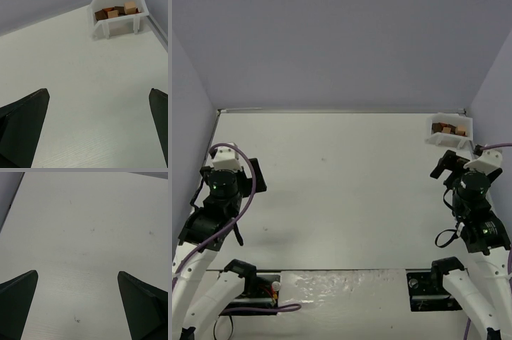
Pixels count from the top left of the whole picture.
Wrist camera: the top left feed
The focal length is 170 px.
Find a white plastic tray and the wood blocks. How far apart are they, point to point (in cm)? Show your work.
White plastic tray: at (110, 26), depth ≈ 49.9 cm
Wood blocks: at (116, 10), depth ≈ 51.7 cm
Offset across the image ≈ 5.7 cm
Depth offset = 51.7 - 49.9 = 1.8 cm
Straight-line distance = sqrt(offset across the image^2 + depth offset^2) = sqrt(5.7^2 + 1.8^2) = 6.0 cm
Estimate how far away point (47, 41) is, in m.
0.572
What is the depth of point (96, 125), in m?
0.409
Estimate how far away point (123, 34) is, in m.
0.537
